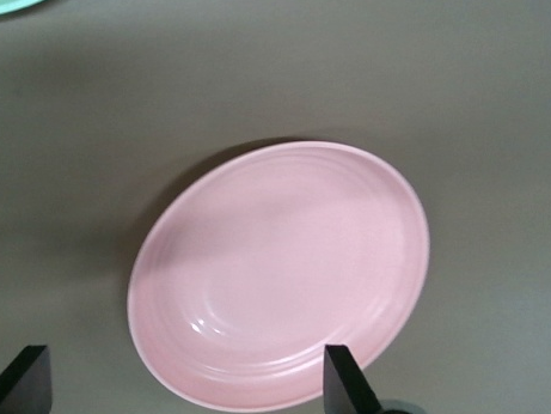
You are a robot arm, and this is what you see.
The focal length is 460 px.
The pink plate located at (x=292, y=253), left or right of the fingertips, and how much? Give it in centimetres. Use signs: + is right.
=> 6
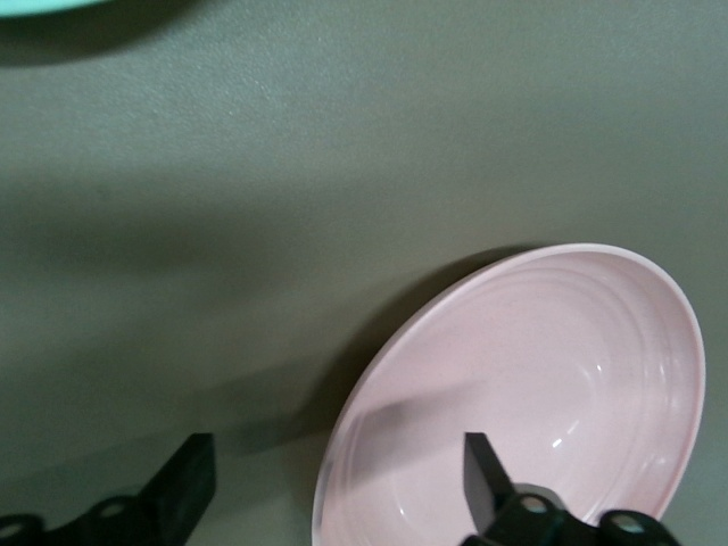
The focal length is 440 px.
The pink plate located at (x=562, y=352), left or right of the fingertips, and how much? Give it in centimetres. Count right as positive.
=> 10
